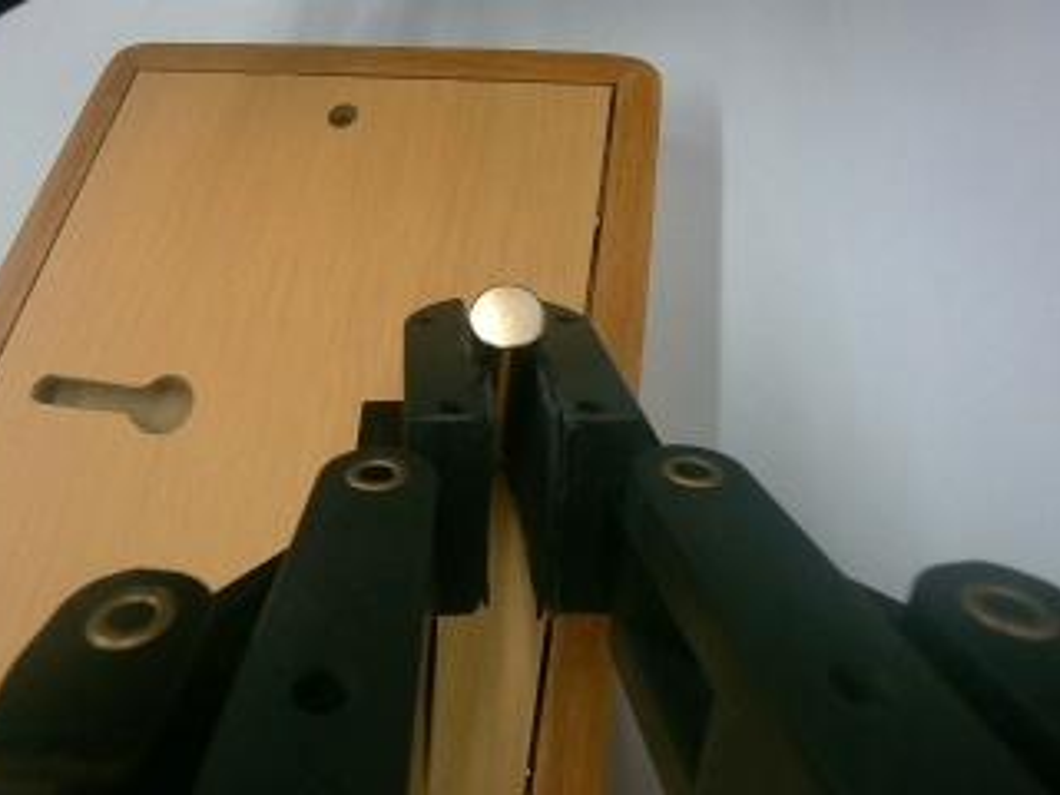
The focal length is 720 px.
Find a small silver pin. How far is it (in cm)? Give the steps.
Pixel: (505, 313)
Edges: (468, 318), (544, 318)
Apparent span = 544 - 468 = 76 px
True span ≈ 1.1 cm
Depth = focal length · true span / apparent span = 720 · 1.1 / 76 = 10.4 cm
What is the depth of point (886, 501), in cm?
10.8
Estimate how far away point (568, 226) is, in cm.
13.6
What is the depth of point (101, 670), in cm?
5.6
